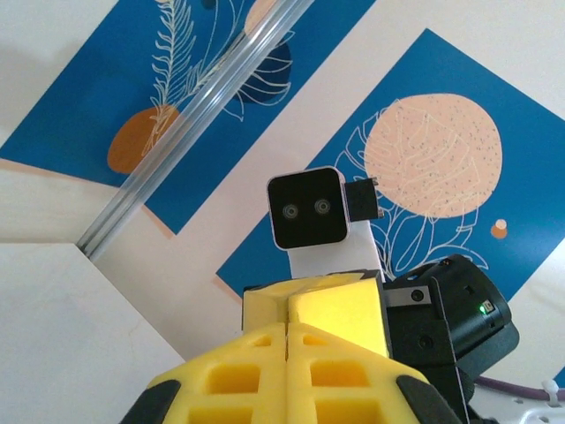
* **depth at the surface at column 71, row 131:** 20 inches.
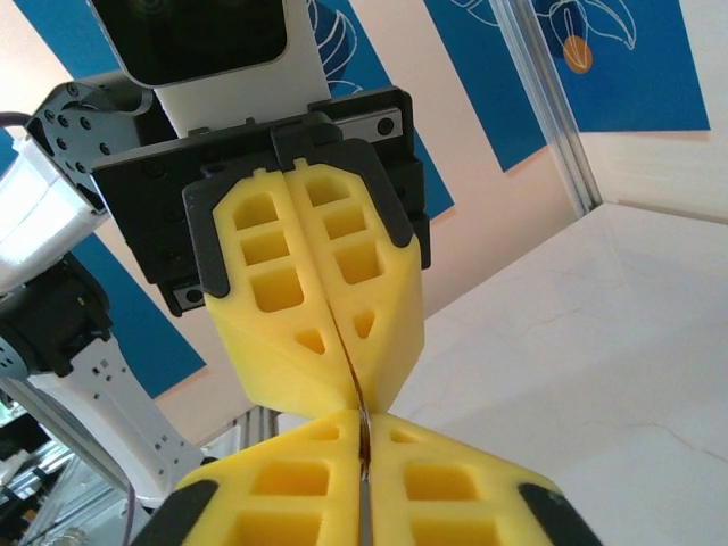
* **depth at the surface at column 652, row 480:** 15 inches.
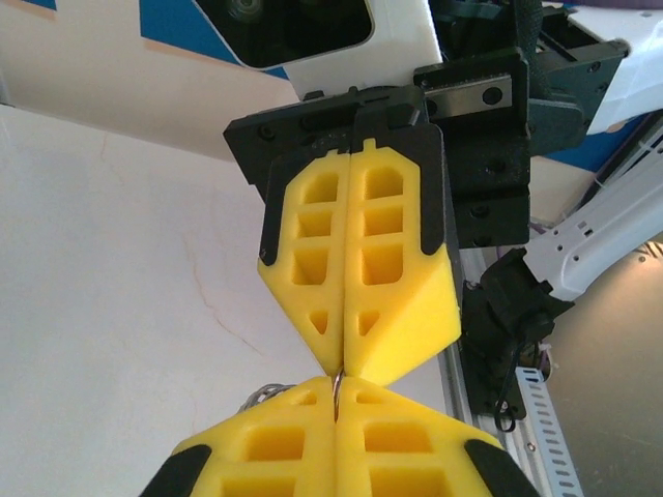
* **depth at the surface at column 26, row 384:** 14 inches.
